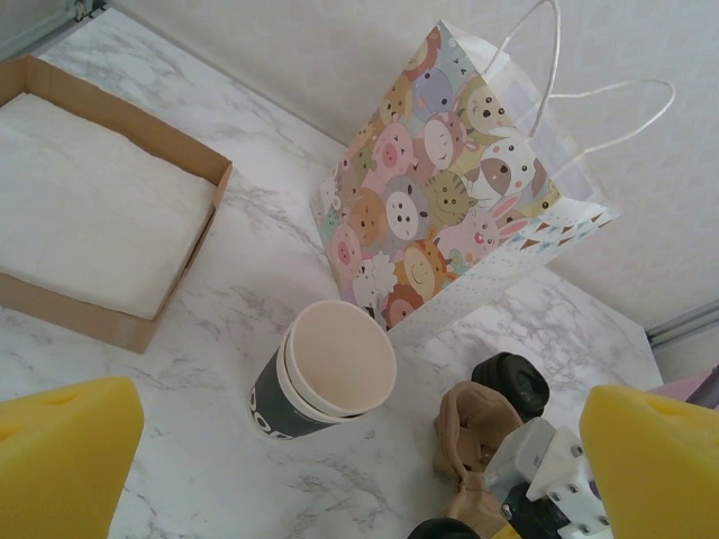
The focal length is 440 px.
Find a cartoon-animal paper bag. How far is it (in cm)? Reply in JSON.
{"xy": [461, 190], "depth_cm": 37.7}
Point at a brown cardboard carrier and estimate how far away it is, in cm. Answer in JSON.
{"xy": [30, 75], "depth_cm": 40.8}
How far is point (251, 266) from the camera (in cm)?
47.3
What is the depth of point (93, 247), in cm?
37.5
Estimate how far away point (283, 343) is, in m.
0.319
